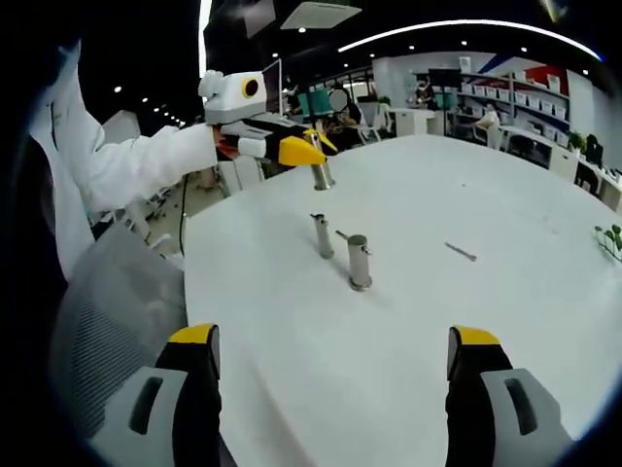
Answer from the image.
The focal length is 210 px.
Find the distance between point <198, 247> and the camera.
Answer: about 37.0 centimetres
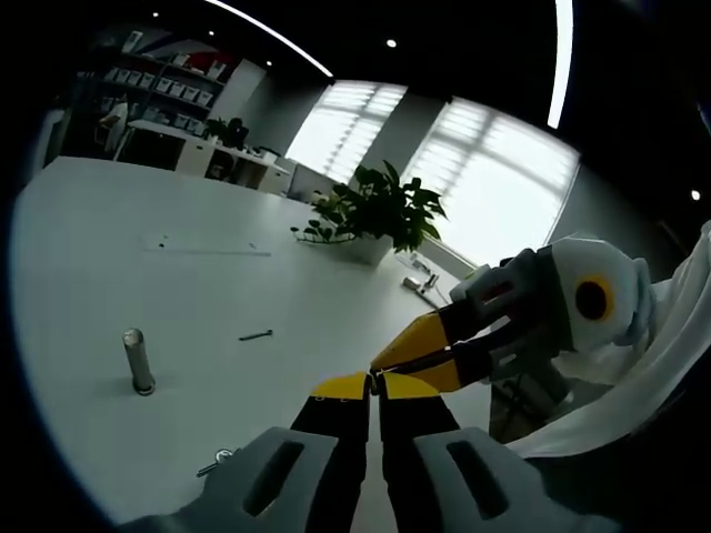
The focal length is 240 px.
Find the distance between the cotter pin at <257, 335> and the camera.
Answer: about 27.3 centimetres
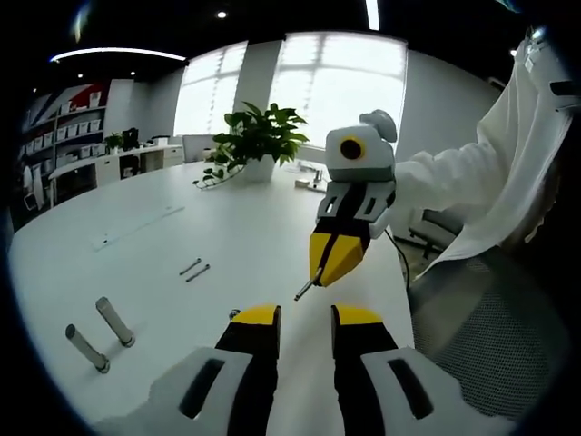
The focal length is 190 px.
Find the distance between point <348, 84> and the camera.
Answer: about 193.1 centimetres
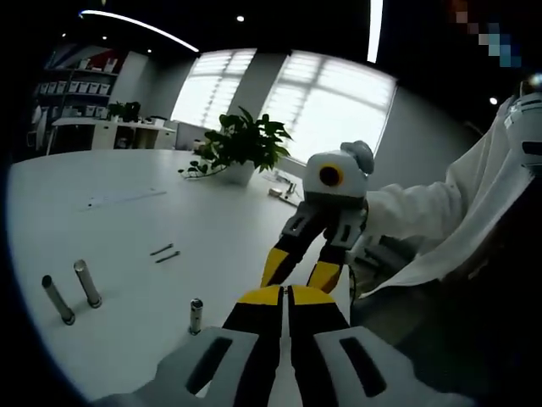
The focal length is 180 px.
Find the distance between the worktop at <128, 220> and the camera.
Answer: about 27.5 centimetres
